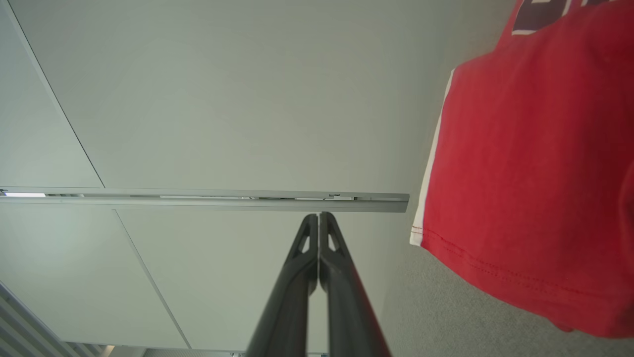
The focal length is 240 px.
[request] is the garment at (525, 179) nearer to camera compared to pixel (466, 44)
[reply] Yes.
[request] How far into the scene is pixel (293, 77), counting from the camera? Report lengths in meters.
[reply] Its depth is about 0.608 meters.
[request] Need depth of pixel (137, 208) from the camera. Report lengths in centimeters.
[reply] It's 81.4 centimeters away.
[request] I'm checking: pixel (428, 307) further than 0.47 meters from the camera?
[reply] No.
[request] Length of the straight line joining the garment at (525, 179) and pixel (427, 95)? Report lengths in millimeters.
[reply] 584 millimeters or so.
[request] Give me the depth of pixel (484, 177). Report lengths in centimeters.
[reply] Roughly 14.6 centimeters from the viewpoint.
